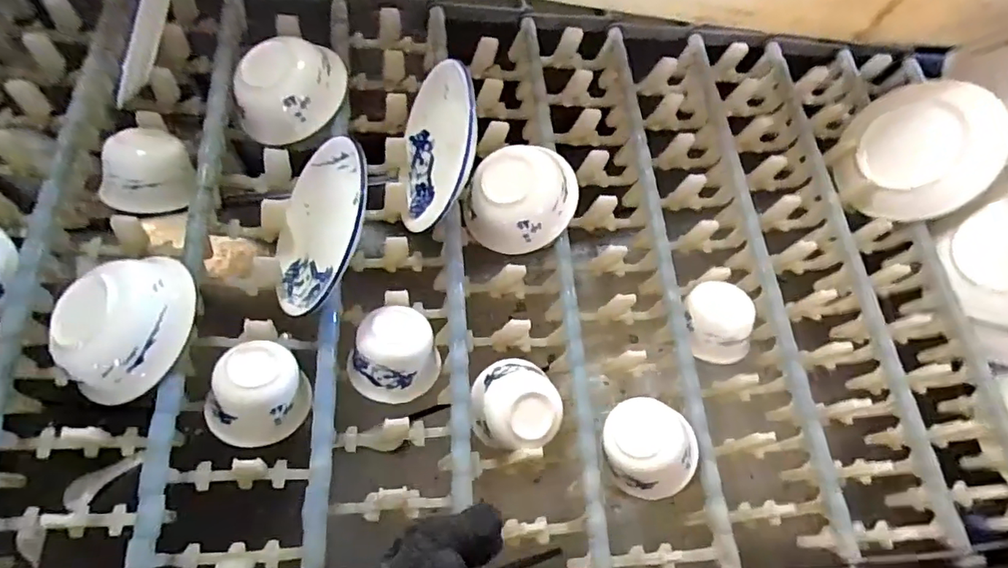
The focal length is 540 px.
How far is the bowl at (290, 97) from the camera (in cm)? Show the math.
Edges: (233, 91), (347, 91)
Real size: about 10.7 cm
Size in the image = 347 - 233 = 114 px
Depth = focal length * real size / size in the image = 540 * 10.7 / 114 = 50.7 cm
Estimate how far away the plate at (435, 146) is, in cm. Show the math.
Edges: (440, 62), (435, 223)
Real size: about 14.5 cm
Size in the image = sqrt((440 - 435)^2 + (223 - 62)^2) = 161 px
Depth = focal length * real size / size in the image = 540 * 14.5 / 161 = 48.6 cm
